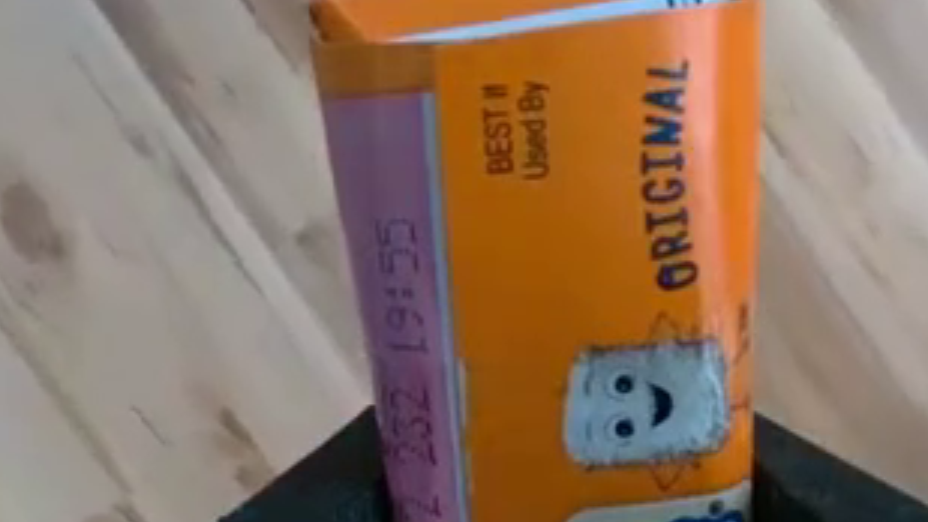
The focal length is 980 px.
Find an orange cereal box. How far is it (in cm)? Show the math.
Pixel: (536, 82)
Endpoints: (371, 348), (747, 310)
Apparent size = √((747 - 371)² + (348 - 310)²) = 378 px
Actual size ≈ 3.2 cm
Depth = focal length × actual size / apparent size = 980 × 3.2 / 378 = 8.3 cm
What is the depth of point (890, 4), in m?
0.371
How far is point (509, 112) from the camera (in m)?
0.077
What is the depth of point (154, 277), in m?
0.355
